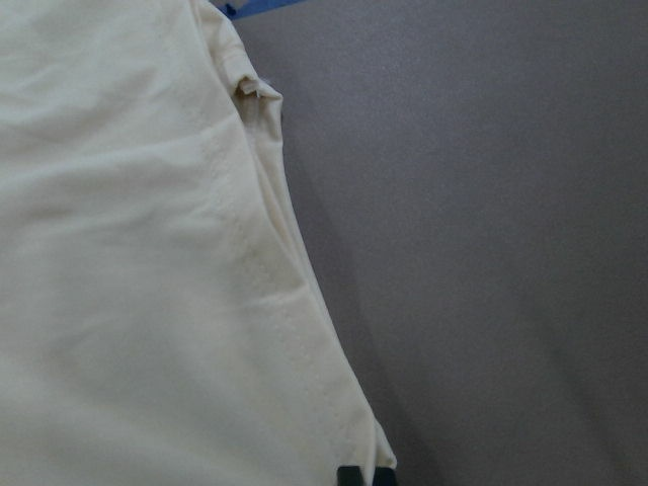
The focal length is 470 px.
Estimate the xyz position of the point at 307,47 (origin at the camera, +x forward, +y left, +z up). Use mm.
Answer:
(212, 8, 88)

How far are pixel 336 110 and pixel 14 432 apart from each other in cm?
17.4

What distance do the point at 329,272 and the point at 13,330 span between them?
121mm

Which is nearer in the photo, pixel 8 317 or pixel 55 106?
pixel 8 317

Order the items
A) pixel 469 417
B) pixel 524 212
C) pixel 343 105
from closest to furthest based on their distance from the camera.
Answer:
pixel 469 417 → pixel 524 212 → pixel 343 105

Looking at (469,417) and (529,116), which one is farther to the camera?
(529,116)

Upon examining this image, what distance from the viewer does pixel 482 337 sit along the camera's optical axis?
0.17 metres

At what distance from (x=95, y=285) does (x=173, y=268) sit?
3.0cm

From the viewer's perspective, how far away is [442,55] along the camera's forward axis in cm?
20.5

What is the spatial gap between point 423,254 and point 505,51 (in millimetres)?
100

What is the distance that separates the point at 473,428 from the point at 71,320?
0.491 ft

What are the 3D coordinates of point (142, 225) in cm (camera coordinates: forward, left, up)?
(18.2, 7.1, 0.6)

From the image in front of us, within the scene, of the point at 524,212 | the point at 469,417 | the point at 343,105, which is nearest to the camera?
the point at 469,417

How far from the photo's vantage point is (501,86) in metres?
0.20

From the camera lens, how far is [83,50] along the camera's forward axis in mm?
210

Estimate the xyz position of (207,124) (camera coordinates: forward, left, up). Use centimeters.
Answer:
(19.1, 4.8, 4.8)

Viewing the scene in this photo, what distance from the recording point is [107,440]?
6.39 inches

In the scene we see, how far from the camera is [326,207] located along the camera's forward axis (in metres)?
0.19

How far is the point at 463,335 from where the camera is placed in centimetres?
16.9

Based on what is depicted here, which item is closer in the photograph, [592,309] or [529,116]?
[592,309]

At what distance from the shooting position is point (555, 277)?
17.3 centimetres

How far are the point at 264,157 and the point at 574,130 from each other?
127 millimetres

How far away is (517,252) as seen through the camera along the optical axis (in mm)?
177
